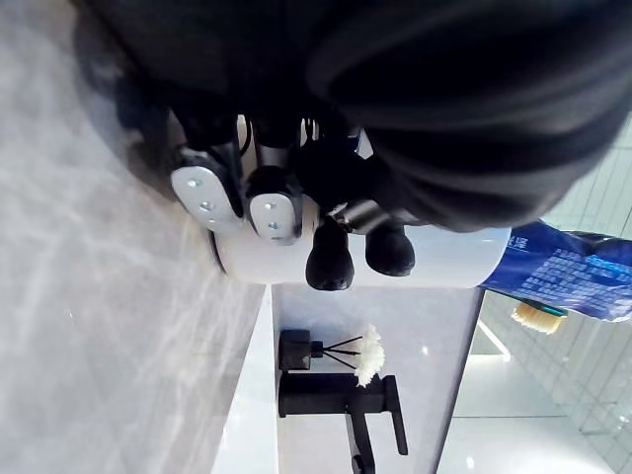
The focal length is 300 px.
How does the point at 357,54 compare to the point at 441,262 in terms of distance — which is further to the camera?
the point at 441,262

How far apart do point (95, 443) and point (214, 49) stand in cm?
9.1

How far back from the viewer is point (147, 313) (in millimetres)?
84

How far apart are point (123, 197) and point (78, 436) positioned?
53 mm

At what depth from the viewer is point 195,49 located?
0.200 feet

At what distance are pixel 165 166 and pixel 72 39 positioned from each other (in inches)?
1.47

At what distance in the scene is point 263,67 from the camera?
6.6 cm

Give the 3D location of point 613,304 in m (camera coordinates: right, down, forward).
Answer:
(0.191, 0.037, 0.194)

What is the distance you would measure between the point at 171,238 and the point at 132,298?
0.076ft

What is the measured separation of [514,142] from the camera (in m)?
0.052

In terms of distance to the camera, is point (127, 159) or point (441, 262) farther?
point (441, 262)

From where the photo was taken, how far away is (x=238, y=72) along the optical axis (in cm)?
6.7

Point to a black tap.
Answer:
(340, 400)

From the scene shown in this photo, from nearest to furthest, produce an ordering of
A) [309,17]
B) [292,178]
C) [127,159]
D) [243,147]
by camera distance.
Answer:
[309,17] → [127,159] → [292,178] → [243,147]

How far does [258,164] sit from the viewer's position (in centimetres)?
10.6

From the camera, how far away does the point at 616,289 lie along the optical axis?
0.619 ft

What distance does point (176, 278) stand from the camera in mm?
99

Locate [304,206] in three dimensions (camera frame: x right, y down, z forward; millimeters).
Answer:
(-8, -17, 128)
